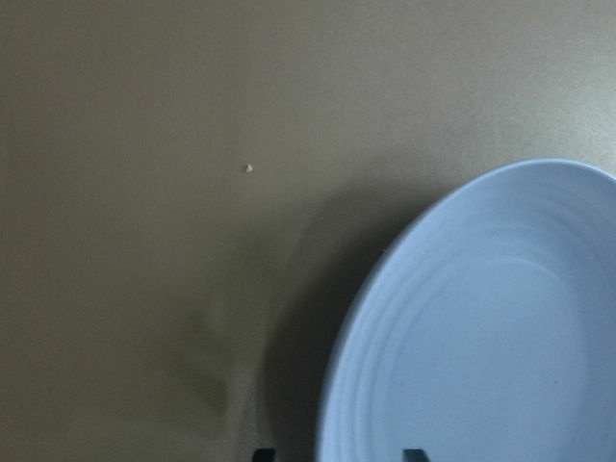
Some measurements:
> How far back from the lens is the spot at pixel (x=367, y=277)? Use inches.
7.4 inches
> Tell me by how much the spot at pixel (x=500, y=138) is farther from the camera than the spot at pixel (x=244, y=397). Use inches.
1.8 inches
> Is the spot at pixel (x=450, y=345) further back in the scene than the spot at pixel (x=166, y=306)?
Yes
> In three-dimensional space, how far apart are the spot at pixel (x=166, y=306) and the spot at pixel (x=21, y=348)? Use inches.
1.8 inches
> Give me the range from the camera to the spot at pixel (x=21, y=348). Use inches.
5.6 inches
> What's the depth to the spot at pixel (x=91, y=27)? Use inches.
5.8 inches
> Any idea how far the spot at pixel (x=367, y=277) is from the spot at pixel (x=450, y=345)? Use inches.
2.2 inches
